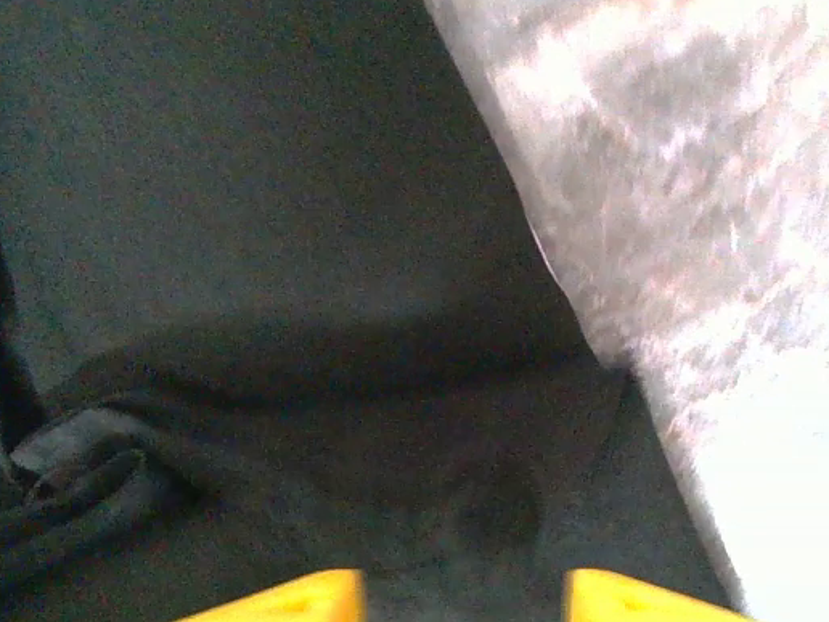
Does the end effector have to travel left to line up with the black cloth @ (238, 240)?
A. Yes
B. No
A.
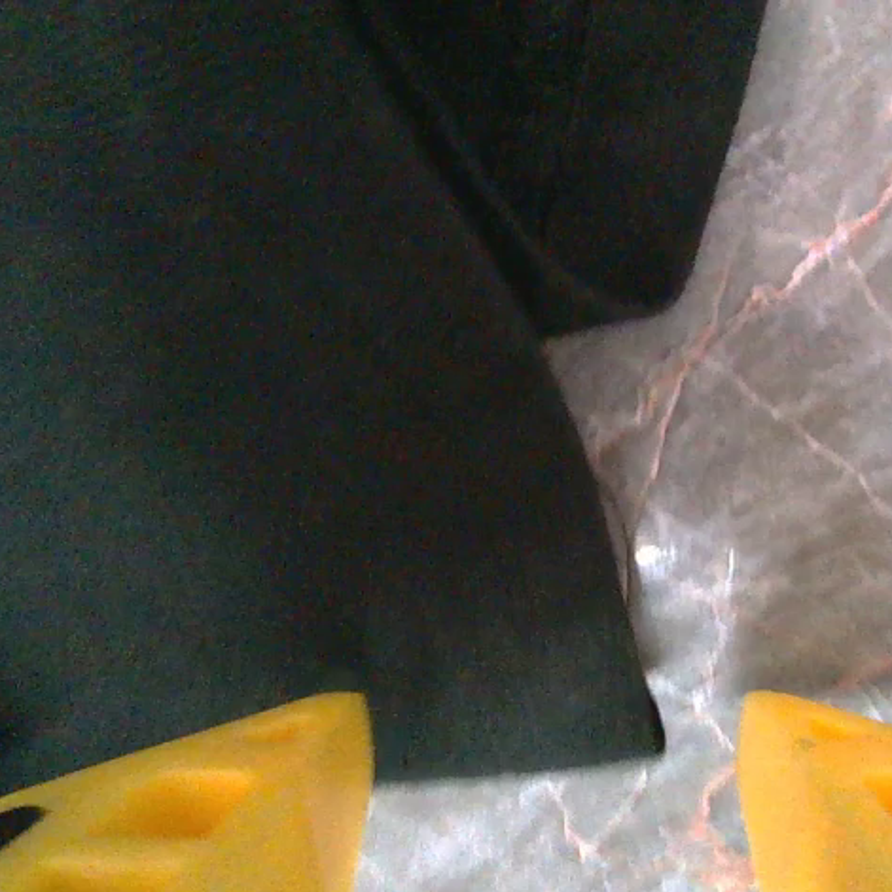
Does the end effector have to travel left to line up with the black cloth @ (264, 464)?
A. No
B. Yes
B.
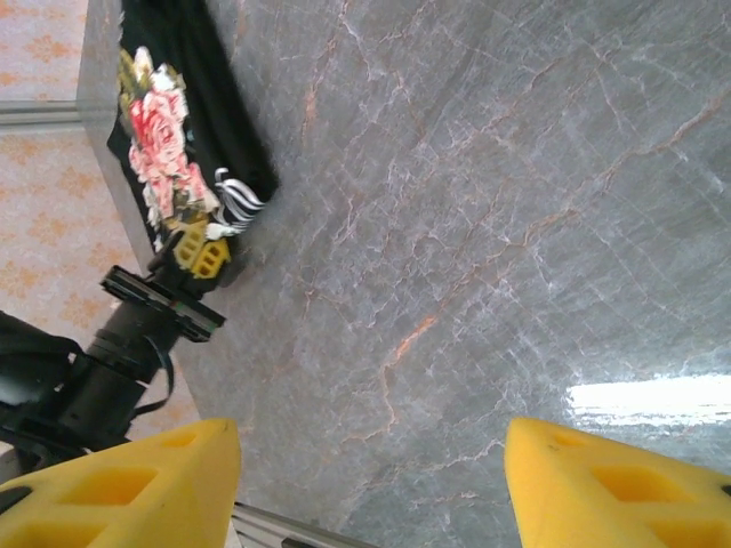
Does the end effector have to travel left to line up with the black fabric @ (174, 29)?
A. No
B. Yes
B.
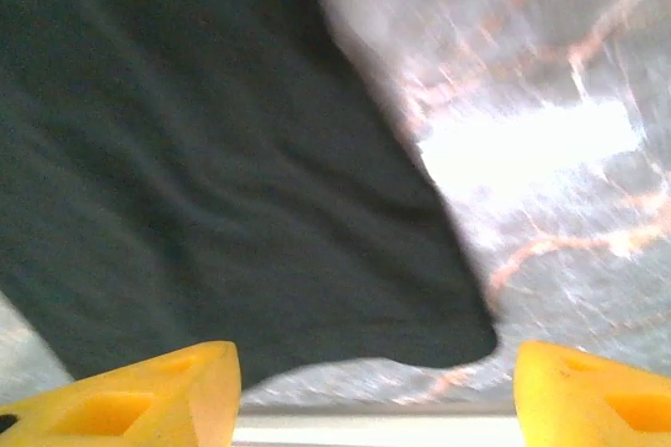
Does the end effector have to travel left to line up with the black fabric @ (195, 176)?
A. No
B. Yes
B.
